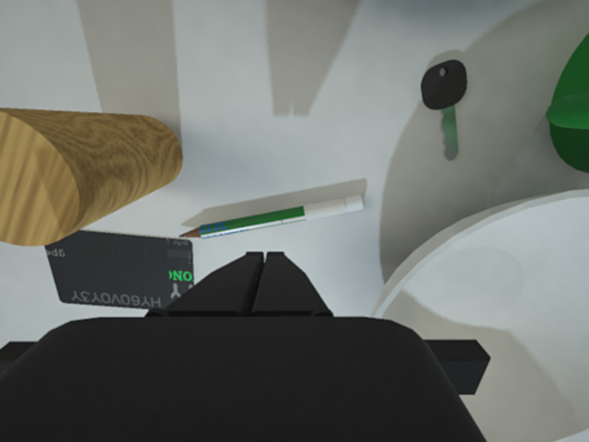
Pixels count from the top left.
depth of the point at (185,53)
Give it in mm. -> Roughly 114 millimetres.
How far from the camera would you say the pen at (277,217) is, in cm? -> Roughly 13.6 centimetres.
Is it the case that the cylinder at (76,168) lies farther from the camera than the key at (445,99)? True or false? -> False.
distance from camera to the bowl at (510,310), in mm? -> Roughly 168 millimetres.
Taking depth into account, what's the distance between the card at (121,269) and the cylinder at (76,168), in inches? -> Roughly 4.3 inches.
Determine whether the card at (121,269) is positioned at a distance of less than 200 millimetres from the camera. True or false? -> True.
